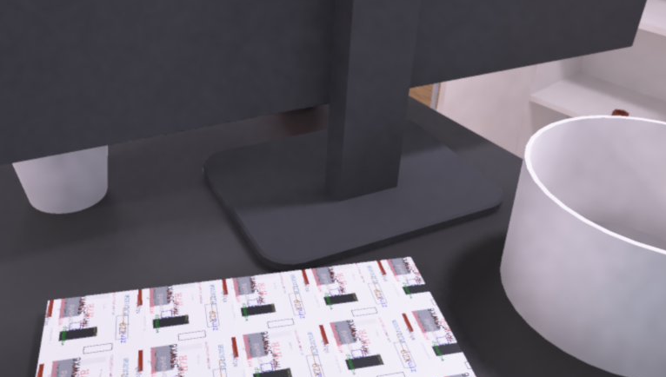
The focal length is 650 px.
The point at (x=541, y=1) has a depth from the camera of 54.9 cm.
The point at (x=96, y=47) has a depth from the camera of 39.1 cm.
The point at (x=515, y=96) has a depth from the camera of 157.2 cm.
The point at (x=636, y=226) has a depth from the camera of 51.7 cm.
